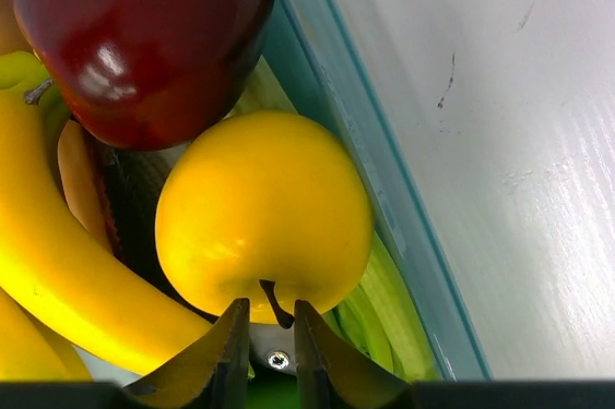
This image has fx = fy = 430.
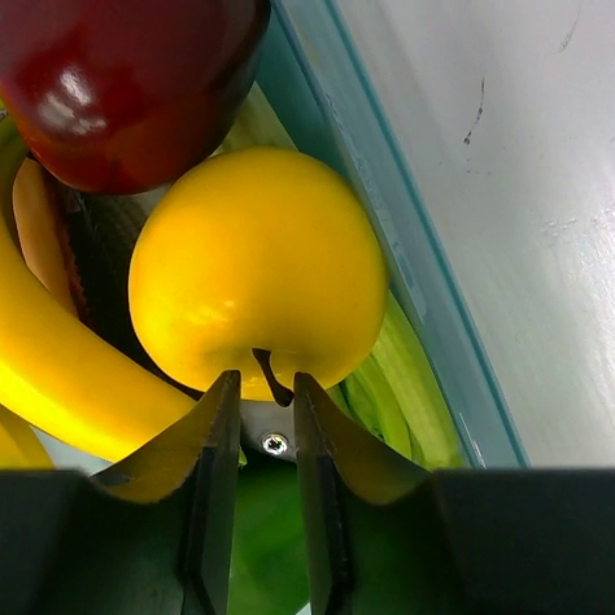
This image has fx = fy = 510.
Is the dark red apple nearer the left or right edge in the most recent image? left
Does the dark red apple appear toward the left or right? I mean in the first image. left
